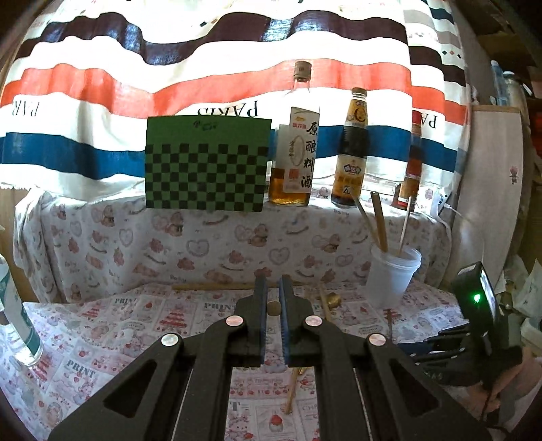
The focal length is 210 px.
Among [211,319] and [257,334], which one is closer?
[257,334]

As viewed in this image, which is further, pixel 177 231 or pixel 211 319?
pixel 177 231

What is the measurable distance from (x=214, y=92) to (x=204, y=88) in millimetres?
25

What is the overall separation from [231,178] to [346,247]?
0.24m

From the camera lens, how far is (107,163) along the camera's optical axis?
0.27 meters

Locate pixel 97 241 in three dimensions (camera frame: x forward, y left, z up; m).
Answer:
(0.281, 0.310, -0.026)

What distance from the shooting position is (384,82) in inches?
11.21

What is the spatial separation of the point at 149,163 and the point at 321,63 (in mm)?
342

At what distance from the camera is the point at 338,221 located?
1.139ft

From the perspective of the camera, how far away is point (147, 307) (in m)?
0.26

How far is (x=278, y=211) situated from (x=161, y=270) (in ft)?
0.73

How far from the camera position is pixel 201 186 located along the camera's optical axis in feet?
0.88

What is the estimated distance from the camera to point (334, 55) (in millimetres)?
287

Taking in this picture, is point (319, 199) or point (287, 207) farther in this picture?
point (319, 199)

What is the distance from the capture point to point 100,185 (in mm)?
279

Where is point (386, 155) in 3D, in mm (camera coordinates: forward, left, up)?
(334, -220, 135)

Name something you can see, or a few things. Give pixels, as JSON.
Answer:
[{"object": "patterned cloth", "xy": [102, 326]}, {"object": "wooden chopstick", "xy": [273, 307]}]

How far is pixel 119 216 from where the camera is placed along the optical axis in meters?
0.28
